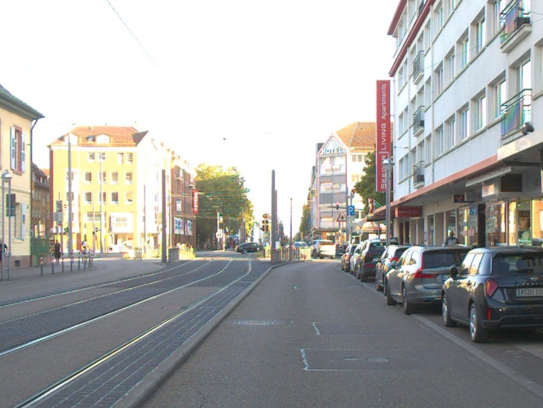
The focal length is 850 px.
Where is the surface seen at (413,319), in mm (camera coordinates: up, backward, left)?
(-2285, -17333, -2943)

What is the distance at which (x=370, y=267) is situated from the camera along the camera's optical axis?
33.0 meters

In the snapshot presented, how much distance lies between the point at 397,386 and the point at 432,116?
34306 mm

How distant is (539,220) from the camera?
78.7ft

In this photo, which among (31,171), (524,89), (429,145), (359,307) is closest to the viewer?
(359,307)

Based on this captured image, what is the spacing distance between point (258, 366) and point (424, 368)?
2.10m

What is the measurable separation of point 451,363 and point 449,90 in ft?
93.5

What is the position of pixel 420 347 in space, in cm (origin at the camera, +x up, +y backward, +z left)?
(-205, -1248, -223)

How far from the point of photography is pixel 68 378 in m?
9.17

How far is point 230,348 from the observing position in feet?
40.6

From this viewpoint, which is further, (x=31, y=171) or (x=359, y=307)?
(x=31, y=171)

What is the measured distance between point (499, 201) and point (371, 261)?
6507mm

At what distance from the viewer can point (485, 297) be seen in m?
12.8

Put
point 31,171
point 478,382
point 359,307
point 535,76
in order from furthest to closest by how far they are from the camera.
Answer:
point 31,171 > point 535,76 > point 359,307 > point 478,382

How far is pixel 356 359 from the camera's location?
1132 centimetres

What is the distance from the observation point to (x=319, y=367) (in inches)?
418

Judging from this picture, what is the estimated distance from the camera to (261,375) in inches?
387

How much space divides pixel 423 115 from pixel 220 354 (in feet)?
122

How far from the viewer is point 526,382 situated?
9.25 meters

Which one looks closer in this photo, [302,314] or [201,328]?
[201,328]

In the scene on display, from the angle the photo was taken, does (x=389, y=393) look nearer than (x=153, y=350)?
Yes

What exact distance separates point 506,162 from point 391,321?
20.1 ft

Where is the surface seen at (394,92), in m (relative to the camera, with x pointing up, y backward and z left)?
(7.50, -59.36, -8.63)
